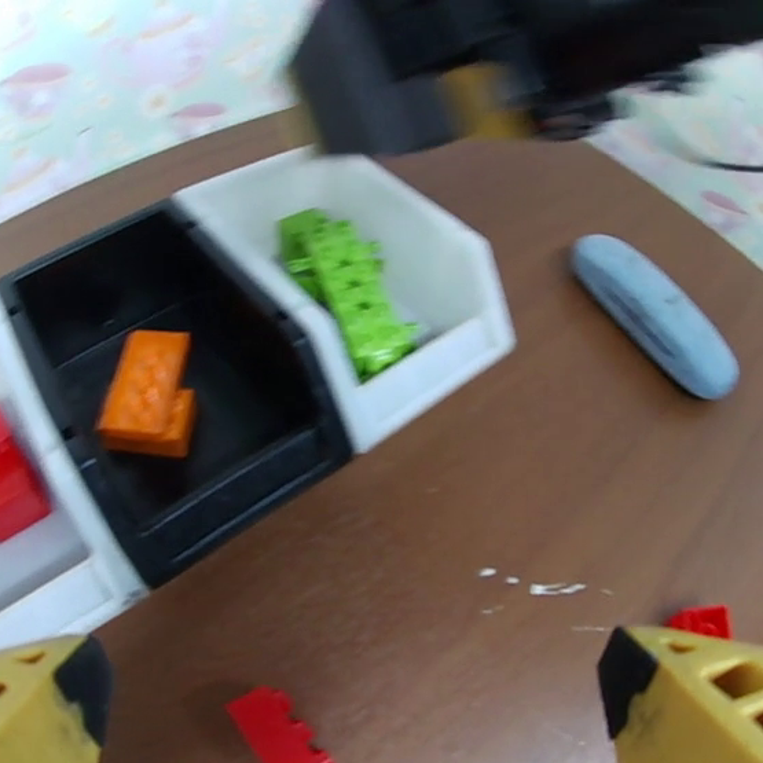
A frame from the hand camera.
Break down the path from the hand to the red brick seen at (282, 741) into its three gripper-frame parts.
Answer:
Head 2.5 centimetres to the left, 12.6 centimetres down and 5.5 centimetres forward.
